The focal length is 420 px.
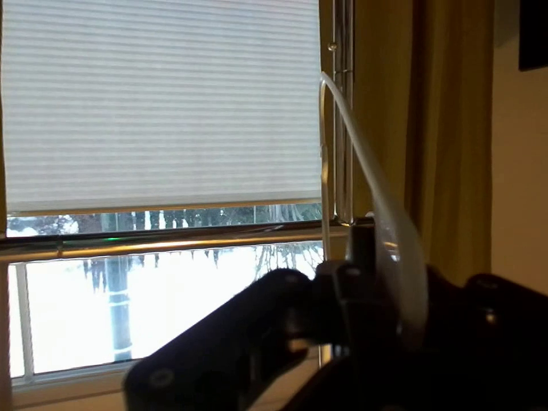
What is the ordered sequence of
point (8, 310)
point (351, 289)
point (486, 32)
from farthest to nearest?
point (486, 32) > point (8, 310) > point (351, 289)

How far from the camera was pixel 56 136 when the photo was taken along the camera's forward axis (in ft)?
3.789

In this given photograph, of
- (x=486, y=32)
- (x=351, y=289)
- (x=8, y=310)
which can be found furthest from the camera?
(x=486, y=32)

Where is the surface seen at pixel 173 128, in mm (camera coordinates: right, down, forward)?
(-296, -226, 1245)

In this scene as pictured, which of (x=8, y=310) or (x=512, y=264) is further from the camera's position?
(x=512, y=264)

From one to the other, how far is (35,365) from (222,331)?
1.435 meters

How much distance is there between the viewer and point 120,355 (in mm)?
1352

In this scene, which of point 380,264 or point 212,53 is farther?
point 212,53

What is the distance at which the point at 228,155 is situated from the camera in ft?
4.256

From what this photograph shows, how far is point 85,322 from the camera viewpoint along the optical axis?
4.281ft

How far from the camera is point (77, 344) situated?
51.33 inches

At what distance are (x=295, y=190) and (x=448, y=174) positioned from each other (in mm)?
496

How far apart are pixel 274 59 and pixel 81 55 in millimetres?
551

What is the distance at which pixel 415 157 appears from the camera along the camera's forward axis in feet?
4.288

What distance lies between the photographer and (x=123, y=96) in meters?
1.199

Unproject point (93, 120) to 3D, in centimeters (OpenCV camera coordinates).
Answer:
(-49.8, -23.7, 118.1)

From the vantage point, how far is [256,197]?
1.332 m

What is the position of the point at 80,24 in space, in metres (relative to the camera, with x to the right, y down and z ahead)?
(-0.523, -0.491, 1.157)

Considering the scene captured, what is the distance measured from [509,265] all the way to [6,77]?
1610 millimetres

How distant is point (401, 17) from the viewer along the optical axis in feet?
4.031

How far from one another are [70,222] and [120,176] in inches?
7.54

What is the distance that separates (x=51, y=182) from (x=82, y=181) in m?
0.077

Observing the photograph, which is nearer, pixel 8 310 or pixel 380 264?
pixel 380 264
